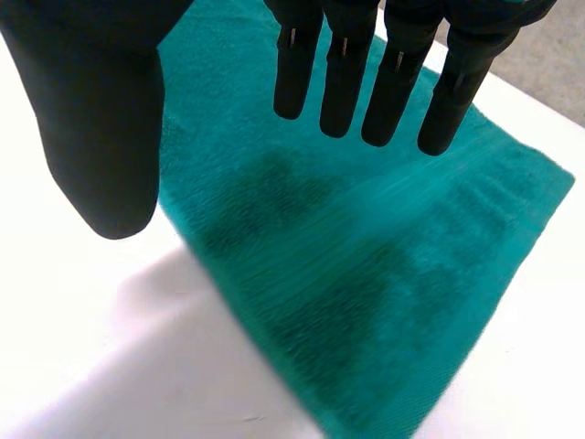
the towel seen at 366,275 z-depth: 18.7 cm
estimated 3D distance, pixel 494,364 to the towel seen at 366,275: 7.7 cm
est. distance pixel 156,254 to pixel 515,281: 21.2 cm
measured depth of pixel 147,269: 15.1 cm
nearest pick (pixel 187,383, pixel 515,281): pixel 187,383
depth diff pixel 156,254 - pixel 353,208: -6.3 cm
